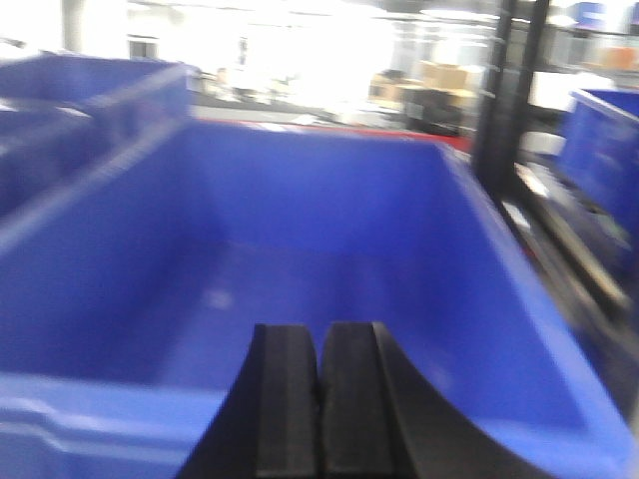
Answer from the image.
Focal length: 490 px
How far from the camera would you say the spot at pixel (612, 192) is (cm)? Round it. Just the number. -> 84
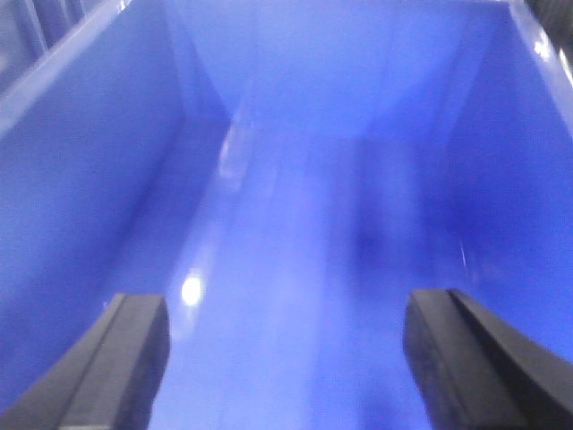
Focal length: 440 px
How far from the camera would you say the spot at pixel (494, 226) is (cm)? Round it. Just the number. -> 35
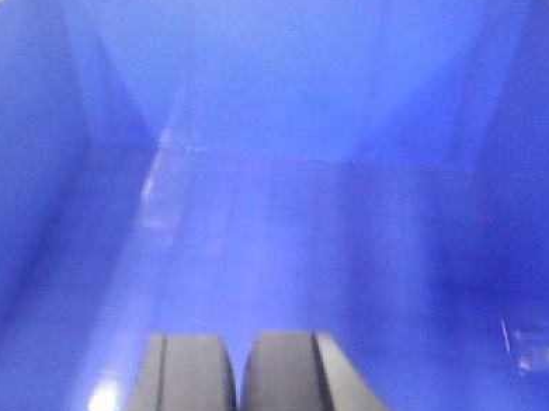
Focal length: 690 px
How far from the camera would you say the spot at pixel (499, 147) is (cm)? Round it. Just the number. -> 49
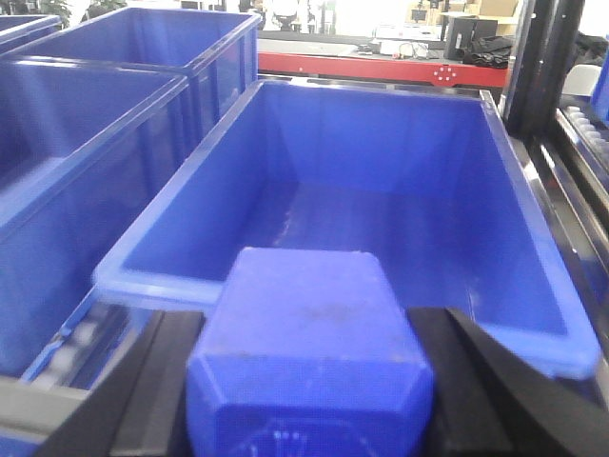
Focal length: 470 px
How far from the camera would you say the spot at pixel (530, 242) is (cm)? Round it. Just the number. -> 41
